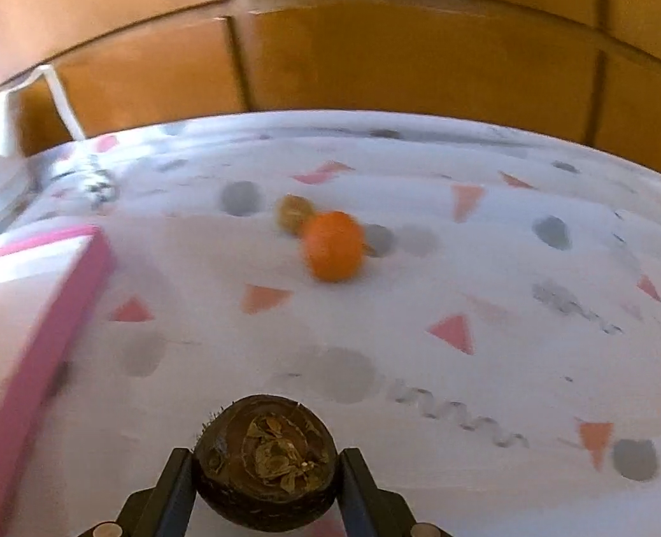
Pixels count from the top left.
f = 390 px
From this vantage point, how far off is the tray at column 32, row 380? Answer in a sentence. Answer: It's about 14.3 centimeters away.
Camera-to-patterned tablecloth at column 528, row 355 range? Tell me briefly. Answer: Roughly 18.3 centimeters.
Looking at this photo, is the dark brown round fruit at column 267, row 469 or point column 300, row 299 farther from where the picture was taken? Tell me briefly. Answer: Point column 300, row 299, I'd say.
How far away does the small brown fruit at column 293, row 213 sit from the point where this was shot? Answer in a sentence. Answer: The camera is 25.2 centimeters from the small brown fruit at column 293, row 213.
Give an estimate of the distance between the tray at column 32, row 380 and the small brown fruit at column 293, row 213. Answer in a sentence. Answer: It comes to 18.3 centimeters.
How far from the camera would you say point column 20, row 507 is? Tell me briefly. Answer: 10.8 centimeters or so.
